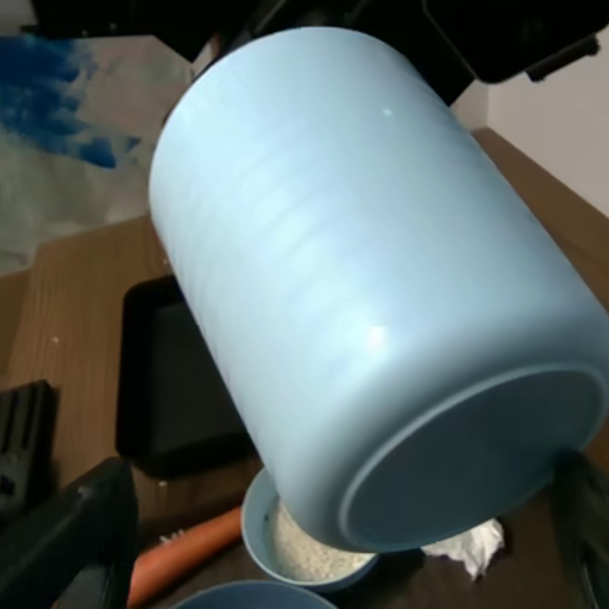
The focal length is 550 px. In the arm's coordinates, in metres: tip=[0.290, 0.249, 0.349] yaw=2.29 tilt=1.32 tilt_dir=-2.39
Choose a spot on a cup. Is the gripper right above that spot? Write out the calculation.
Cup: pixel (373, 290)
Where the gripper would land: (348, 503)
Offset right in the image ≈ 0.010 m
Offset up in the image ≈ 0.006 m
Image right, in the arm's axes = (cos(yaw), sin(yaw)) = (cos(2.29), sin(2.29)) = (-0.659, 0.752)
Image up, in the arm's axes = (-sin(yaw), cos(yaw)) = (-0.752, -0.659)
Move = offset right × image right + offset up × image up = 0.010 × (-0.659, 0.752) + 0.006 × (-0.752, -0.659) = (-0.011, 0.004) m
New position = tip + move = (0.290, 0.249) + (-0.011, 0.004) = (0.279, 0.253) m
Distance to move = √((-0.011)² + 0.004²) = 0.012 m
Lined up (within 0.02 m)? 0.012 < 0.02, so yes
